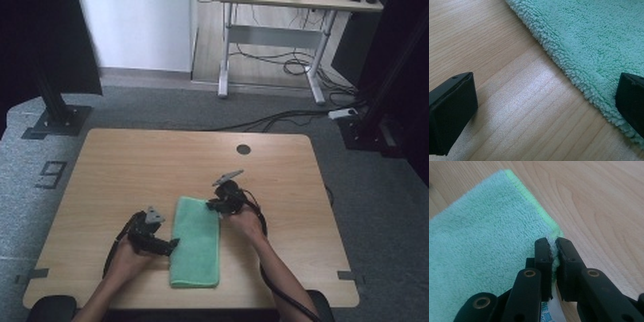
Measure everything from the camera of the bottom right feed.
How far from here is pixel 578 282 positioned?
0.07 m

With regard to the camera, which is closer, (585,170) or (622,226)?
(622,226)

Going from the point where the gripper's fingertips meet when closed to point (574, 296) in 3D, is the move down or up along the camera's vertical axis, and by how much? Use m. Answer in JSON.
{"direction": "down", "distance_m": 0.023}

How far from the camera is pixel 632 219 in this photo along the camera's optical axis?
0.13 meters

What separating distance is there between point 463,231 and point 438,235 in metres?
0.02

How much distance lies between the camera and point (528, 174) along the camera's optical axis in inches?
6.31

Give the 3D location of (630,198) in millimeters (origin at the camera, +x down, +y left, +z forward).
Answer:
(-40, -88, 134)

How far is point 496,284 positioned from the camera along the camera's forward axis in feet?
0.31

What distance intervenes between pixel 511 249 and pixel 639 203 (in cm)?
12.2

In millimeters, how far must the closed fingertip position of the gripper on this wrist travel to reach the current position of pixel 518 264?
28

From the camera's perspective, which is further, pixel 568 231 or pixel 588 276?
pixel 568 231

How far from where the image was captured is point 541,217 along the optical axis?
11.0 centimetres

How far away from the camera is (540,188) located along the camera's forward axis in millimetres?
151

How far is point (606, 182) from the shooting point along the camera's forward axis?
0.14m

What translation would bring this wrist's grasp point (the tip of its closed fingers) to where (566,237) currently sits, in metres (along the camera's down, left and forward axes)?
(-0.010, -0.015, 0.015)

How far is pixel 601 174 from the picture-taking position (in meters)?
0.15

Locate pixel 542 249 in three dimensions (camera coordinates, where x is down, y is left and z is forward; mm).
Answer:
(4, -3, 84)

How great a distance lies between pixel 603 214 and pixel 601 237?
0.02 metres

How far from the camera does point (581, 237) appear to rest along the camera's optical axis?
12.5cm

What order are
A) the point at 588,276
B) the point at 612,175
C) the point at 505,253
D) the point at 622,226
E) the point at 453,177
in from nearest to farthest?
the point at 588,276
the point at 505,253
the point at 622,226
the point at 612,175
the point at 453,177

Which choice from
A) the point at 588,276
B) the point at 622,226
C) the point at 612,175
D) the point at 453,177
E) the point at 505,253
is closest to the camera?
the point at 588,276

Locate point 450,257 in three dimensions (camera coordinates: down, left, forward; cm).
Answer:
(1.2, 6.3, 10.8)

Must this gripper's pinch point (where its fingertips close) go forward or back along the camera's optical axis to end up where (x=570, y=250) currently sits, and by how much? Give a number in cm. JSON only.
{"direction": "back", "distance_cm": 3.0}

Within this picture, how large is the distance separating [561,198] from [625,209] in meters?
0.06

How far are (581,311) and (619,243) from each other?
0.08 m

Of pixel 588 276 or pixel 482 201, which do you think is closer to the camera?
pixel 588 276

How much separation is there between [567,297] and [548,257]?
0.90 inches
